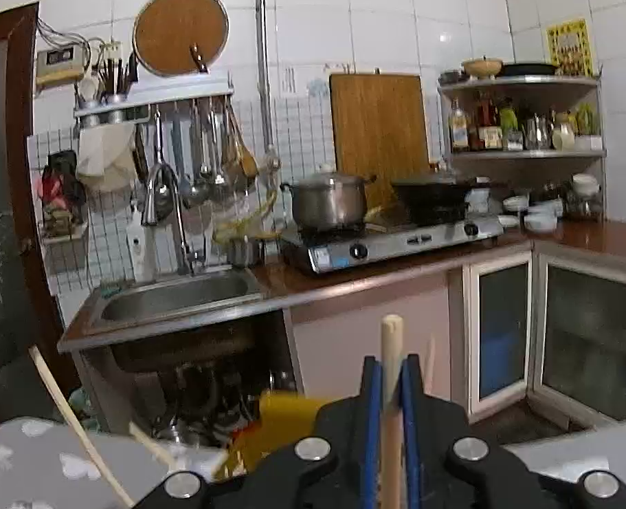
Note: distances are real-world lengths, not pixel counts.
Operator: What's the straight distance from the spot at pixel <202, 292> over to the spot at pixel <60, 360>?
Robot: 0.80 m
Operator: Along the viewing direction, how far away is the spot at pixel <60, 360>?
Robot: 1.46 m
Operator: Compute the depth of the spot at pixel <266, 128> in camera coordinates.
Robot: 1.57 m
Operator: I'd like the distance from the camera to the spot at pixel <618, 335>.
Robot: 1.08 m
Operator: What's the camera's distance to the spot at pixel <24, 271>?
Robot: 1.38 m
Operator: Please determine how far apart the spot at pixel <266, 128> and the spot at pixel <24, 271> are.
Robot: 1.12 m
